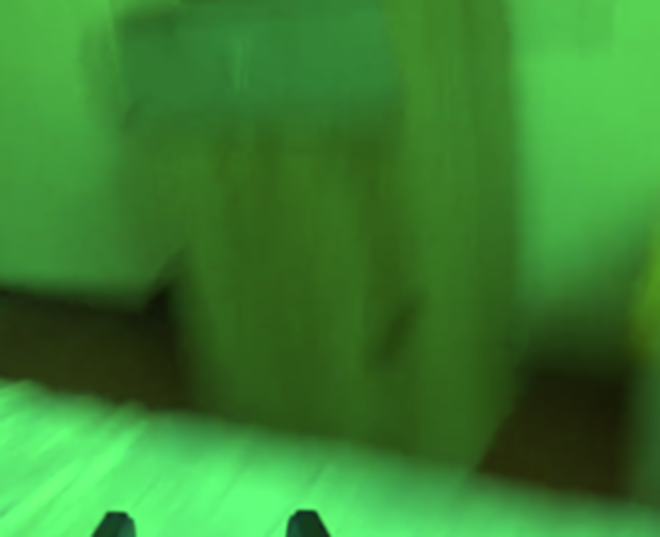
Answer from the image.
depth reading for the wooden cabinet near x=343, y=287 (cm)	88
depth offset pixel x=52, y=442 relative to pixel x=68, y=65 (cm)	-105
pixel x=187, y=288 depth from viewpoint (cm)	103
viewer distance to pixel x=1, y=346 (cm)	176
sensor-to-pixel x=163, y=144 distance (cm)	93
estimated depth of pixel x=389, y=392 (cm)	92
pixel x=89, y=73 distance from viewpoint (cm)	144
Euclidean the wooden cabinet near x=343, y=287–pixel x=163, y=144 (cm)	29
